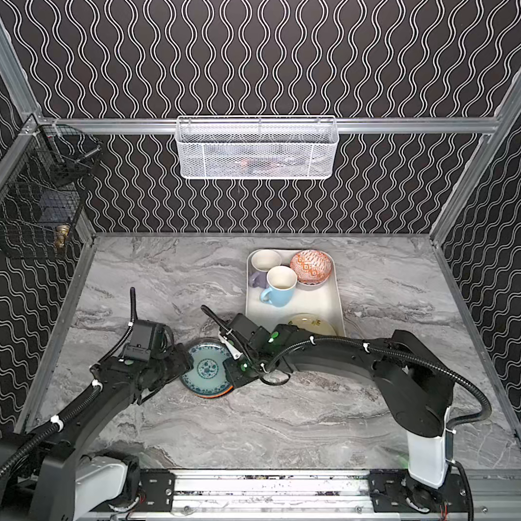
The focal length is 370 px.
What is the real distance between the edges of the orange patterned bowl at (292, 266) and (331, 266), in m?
0.114
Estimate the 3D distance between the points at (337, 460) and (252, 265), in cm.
52.3
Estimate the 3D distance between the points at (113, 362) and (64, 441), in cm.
19.9
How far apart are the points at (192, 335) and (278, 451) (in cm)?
36.2
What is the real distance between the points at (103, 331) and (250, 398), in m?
0.443
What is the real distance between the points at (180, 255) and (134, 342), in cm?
52.3
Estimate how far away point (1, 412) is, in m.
0.828
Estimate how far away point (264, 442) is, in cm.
82.6
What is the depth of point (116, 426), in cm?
84.5
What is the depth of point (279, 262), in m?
1.039
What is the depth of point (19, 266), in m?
0.903
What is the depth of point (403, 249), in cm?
118.9
